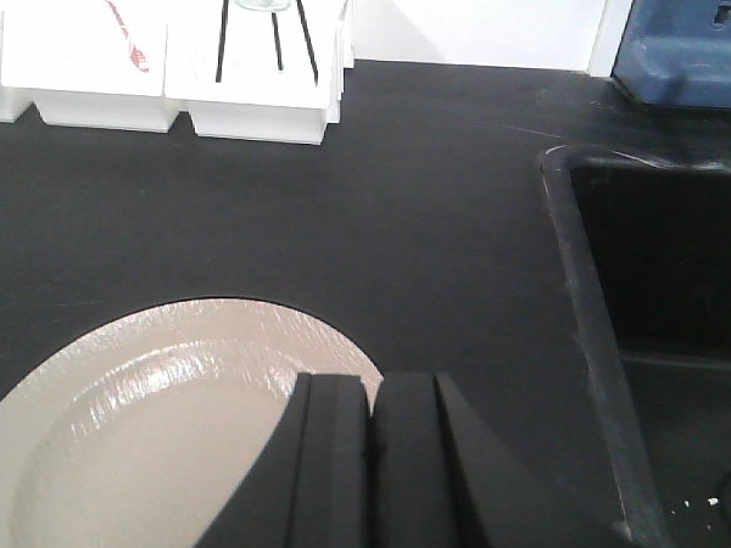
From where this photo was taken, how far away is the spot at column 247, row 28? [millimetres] 634 millimeters.
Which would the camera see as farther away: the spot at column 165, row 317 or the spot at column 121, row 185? The spot at column 121, row 185.
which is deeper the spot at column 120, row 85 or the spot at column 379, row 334 The spot at column 120, row 85.
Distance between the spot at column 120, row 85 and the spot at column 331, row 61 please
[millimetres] 199 millimeters.
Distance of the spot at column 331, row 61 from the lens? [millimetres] 558 millimeters.
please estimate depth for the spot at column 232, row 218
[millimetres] 516 millimeters.
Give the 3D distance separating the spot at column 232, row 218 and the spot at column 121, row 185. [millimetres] 116 millimeters.
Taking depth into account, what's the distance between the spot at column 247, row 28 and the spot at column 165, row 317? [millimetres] 389 millimeters.
